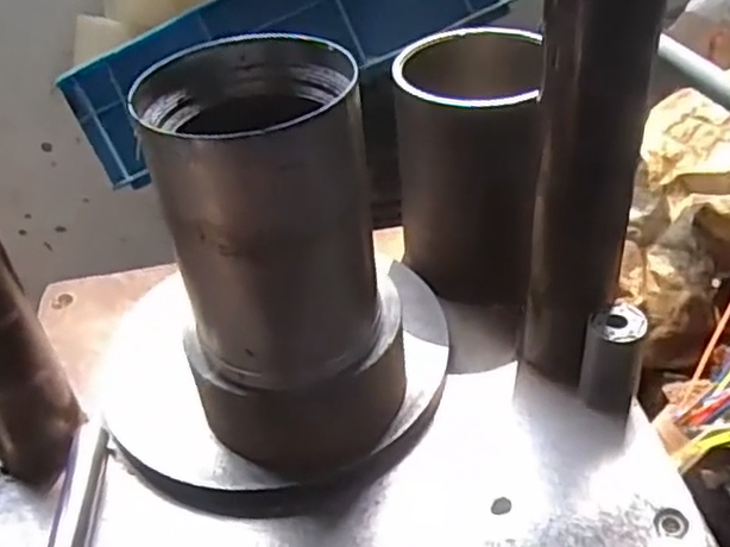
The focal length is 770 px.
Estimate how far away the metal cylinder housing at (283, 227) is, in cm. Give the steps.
Edge pixels: (233, 36), (314, 473)
Actual span ≈ 27.7 cm
Span in the image = √((314 − 233)² + (473 − 36)²) = 444 px
Distance from the camera = focal length × actual span ÷ span in the image = 770 × 27.7 ÷ 444 = 48.0 cm
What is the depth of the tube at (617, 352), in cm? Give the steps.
Edge pixels: (622, 301), (603, 412)
Actual span ≈ 7.8 cm
Span in the image = √((622 − 603)² + (412 − 301)²) = 113 px
Distance from the camera = focal length × actual span ÷ span in the image = 770 × 7.8 ÷ 113 = 53.2 cm
